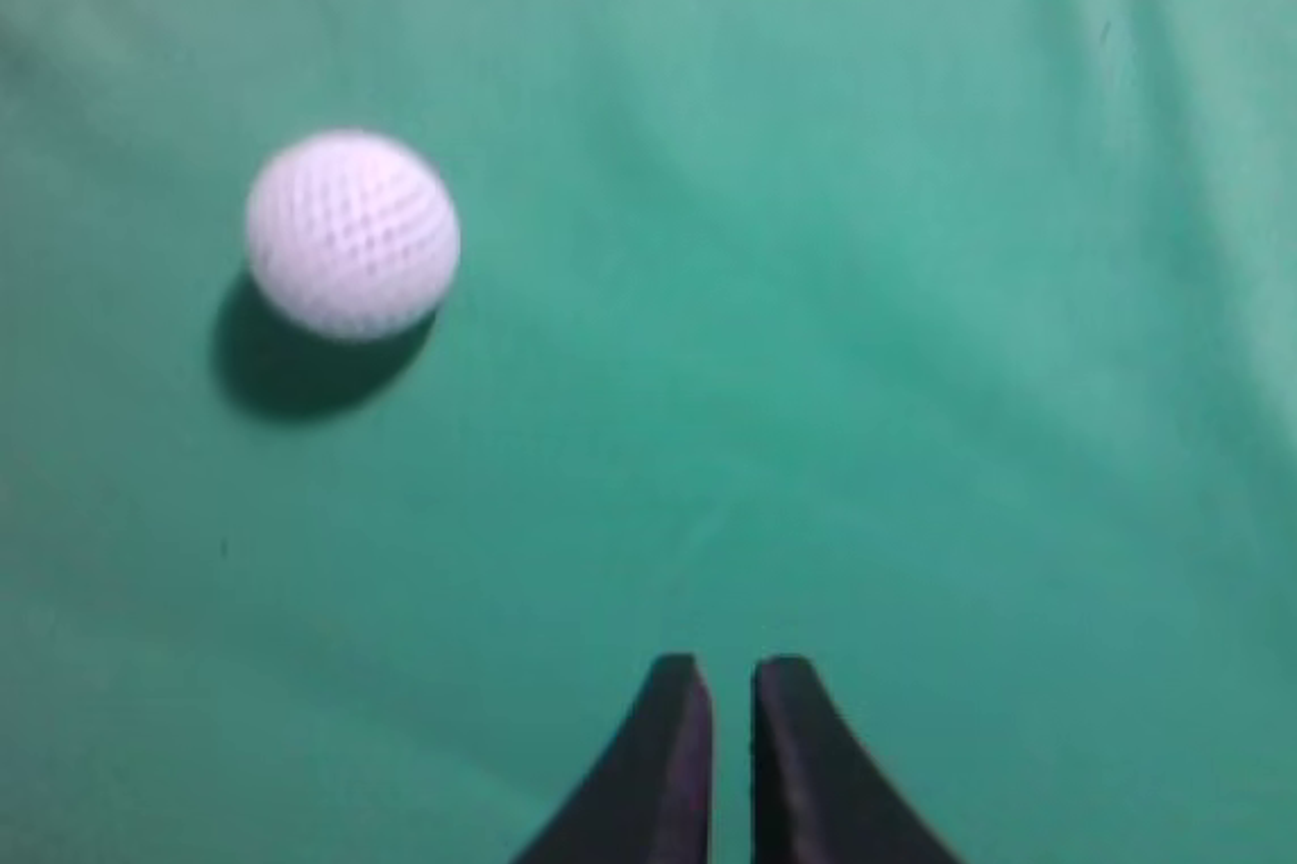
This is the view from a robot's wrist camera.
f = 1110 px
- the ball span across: 3.8 cm
